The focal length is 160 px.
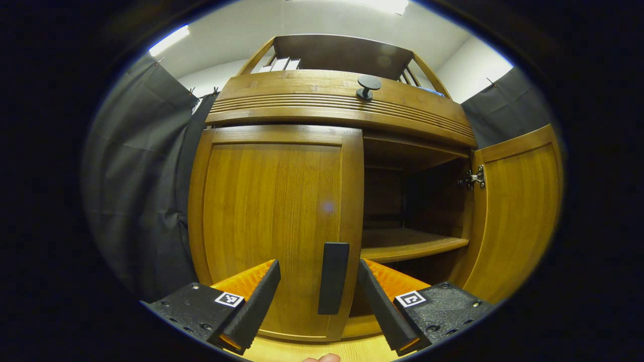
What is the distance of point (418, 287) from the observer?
0.252ft

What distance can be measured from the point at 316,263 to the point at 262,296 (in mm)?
127

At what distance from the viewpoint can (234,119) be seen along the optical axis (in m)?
0.223

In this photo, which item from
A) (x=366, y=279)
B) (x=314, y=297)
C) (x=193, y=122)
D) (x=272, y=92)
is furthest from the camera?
(x=193, y=122)

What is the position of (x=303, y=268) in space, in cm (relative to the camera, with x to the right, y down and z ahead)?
(-2.5, 13.9, 20.0)

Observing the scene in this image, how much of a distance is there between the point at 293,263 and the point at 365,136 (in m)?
0.245

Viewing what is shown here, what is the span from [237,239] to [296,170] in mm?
148

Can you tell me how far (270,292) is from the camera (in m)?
0.105

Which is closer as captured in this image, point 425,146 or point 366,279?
point 366,279

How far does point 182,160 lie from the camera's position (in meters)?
0.700

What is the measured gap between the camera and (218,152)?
0.726 feet

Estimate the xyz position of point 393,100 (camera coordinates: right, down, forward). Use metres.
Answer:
(0.134, -0.174, 0.237)

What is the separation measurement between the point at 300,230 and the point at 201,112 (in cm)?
117.8

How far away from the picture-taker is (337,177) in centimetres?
22.4

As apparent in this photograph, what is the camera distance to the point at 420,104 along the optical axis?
0.239 m

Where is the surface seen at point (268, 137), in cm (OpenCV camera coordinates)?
(-7.8, -7.9, 22.6)

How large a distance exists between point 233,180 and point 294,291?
0.215 metres

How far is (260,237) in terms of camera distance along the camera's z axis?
0.208 metres

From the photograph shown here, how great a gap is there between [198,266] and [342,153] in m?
0.333

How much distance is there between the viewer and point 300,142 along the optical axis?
0.227 m

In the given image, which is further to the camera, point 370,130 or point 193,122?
point 193,122

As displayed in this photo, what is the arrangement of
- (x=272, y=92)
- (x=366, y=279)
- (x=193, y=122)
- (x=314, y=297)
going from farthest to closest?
(x=193, y=122) > (x=272, y=92) > (x=314, y=297) > (x=366, y=279)

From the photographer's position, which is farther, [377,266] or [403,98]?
[403,98]
